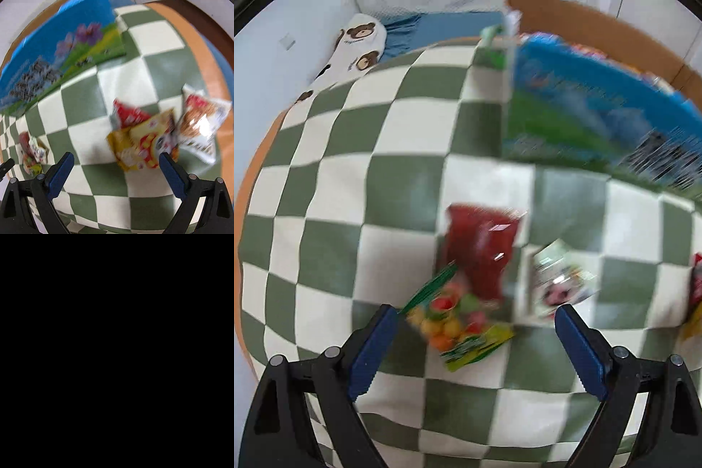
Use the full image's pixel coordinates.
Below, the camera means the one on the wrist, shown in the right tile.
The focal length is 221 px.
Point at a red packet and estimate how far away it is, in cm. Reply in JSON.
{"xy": [482, 248], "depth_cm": 18.1}
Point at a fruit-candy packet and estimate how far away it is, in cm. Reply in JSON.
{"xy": [453, 325], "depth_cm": 17.8}
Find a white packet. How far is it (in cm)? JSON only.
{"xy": [559, 283], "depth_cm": 17.9}
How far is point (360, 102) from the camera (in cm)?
20.2
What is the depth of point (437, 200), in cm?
18.8
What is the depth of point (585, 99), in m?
0.113
